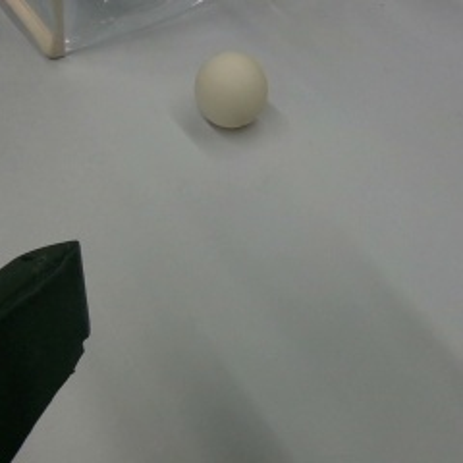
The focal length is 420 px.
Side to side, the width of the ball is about 0.04m.
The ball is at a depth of 0.21m.
